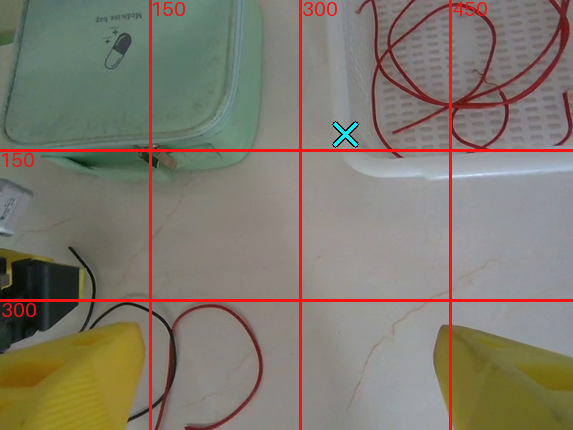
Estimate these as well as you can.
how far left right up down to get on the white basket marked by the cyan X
4.1cm right, 0.9cm up
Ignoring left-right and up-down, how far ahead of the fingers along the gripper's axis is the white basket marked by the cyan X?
18.8cm
